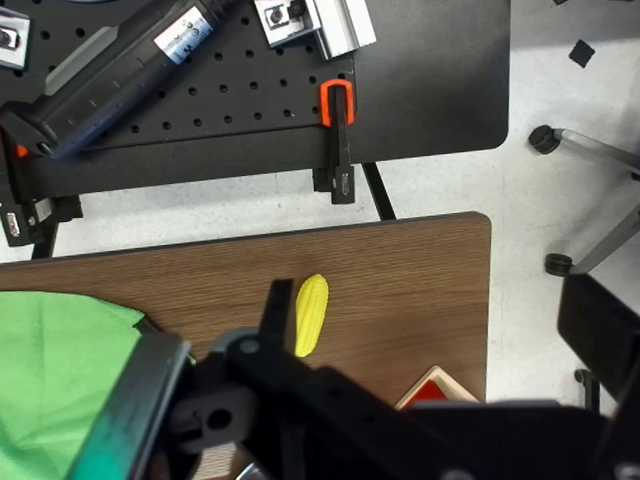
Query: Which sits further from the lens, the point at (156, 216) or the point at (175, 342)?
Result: the point at (156, 216)
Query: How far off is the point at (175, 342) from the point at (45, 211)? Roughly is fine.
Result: about 16 inches
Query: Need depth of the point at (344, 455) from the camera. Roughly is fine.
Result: about 3 inches
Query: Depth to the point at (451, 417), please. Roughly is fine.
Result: about 4 inches
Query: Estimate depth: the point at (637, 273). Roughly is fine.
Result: about 52 inches
